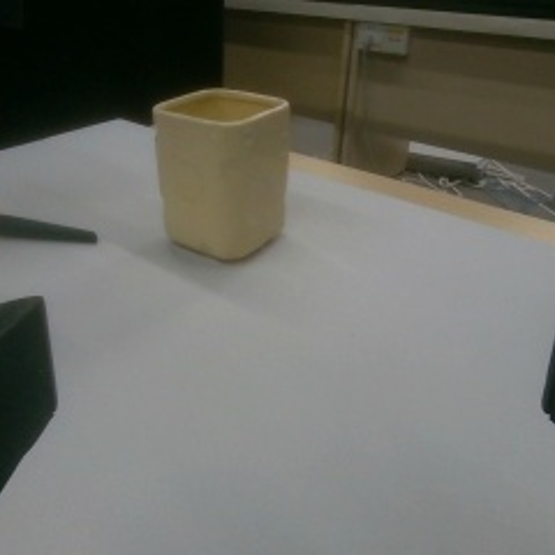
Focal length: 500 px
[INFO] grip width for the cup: 9 cm.
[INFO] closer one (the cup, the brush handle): The cup.
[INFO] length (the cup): 14 cm.
